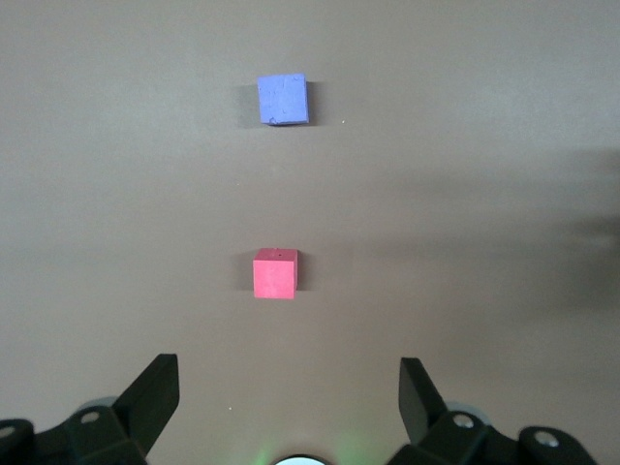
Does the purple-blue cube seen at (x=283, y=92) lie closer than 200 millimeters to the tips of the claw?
Nope.

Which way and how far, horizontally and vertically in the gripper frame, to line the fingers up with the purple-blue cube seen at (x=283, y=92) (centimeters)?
left: 2.9, then up: 22.0

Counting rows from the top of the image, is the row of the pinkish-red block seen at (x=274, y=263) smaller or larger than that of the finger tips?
Smaller.

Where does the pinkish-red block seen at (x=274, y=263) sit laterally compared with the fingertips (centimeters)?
left: 4.6

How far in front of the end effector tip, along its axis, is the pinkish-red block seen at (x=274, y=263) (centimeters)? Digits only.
37.9

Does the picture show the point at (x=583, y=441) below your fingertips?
Yep.

